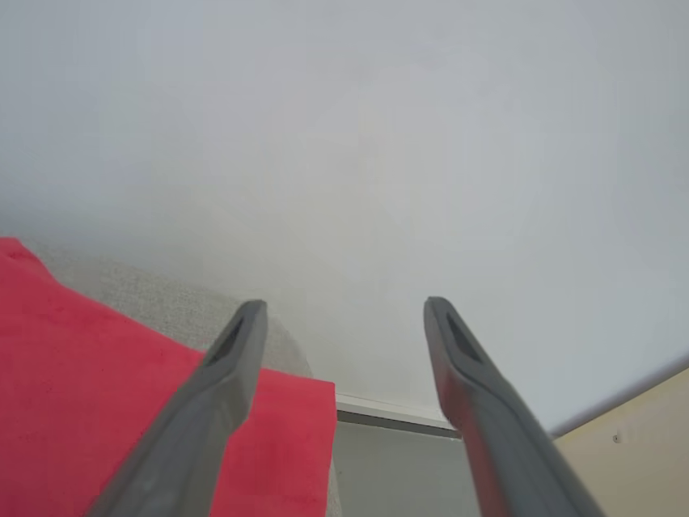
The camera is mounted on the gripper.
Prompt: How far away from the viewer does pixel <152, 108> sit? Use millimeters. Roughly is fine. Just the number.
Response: 288

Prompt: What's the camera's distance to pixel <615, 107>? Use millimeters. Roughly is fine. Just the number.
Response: 334

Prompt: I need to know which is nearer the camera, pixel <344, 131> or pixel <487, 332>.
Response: pixel <344, 131>

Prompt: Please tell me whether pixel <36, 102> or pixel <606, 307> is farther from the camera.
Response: pixel <606, 307>

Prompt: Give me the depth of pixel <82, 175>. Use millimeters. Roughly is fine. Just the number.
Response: 308

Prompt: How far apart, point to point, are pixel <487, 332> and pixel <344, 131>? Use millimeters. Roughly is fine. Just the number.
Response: 302

